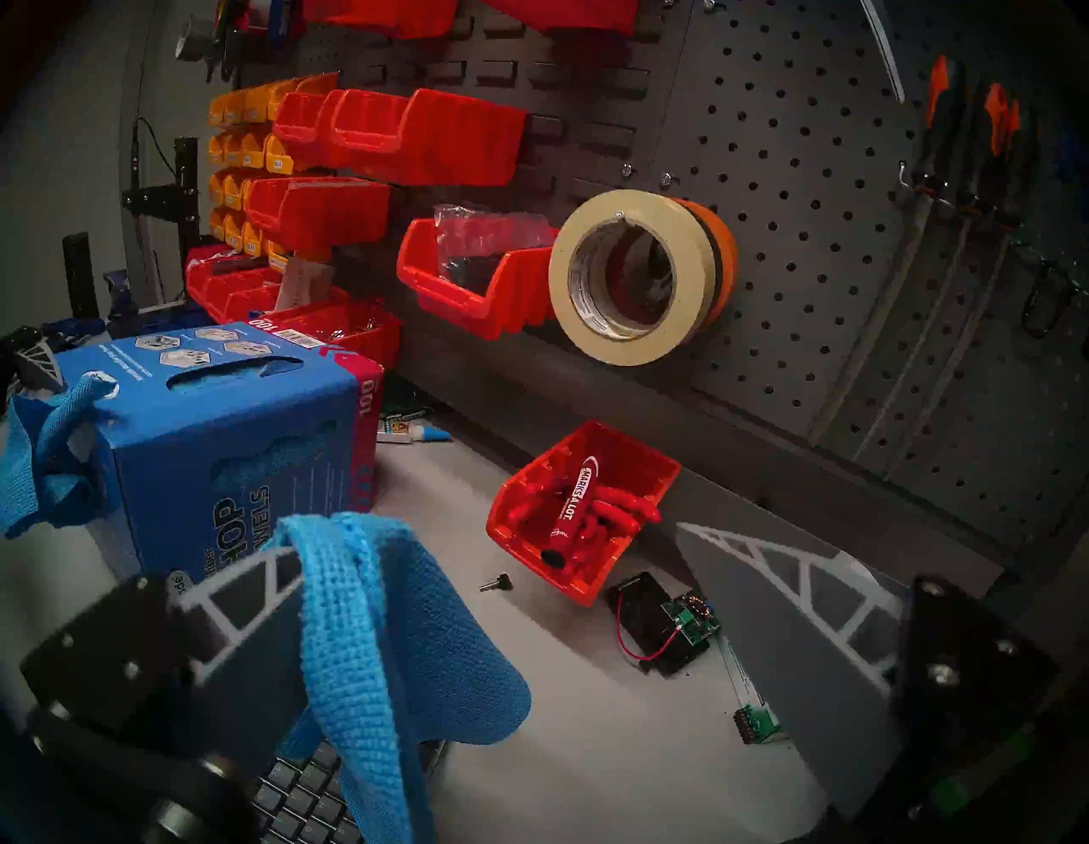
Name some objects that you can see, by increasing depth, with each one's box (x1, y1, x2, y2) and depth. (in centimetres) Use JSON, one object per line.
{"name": "blue shop towel box", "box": [57, 323, 383, 591], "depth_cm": 25.5}
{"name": "red plastic bin", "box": [485, 0, 639, 36], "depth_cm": 29.7}
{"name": "masking tape roll", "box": [550, 190, 716, 366], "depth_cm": 30.5}
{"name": "red marker", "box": [541, 456, 599, 568], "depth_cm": 31.3}
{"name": "red plastic bin", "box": [397, 219, 555, 340], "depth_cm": 31.4}
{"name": "green circuit board", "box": [661, 590, 721, 645], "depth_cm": 36.0}
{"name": "red plastic bin", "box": [487, 420, 681, 606], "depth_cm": 41.3}
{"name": "red plastic bin", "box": [248, 176, 390, 251], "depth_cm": 43.9}
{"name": "red plastic bin", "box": [250, 297, 402, 369], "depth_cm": 54.2}
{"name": "yellow plastic bin", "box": [242, 131, 269, 169], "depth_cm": 58.5}

